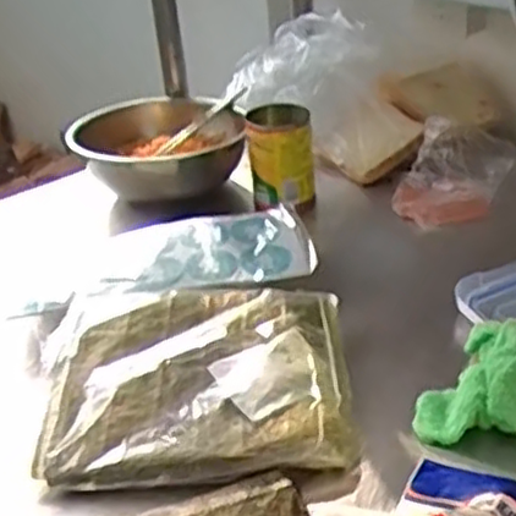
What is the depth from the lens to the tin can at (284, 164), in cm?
95.0
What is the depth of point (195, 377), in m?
0.639
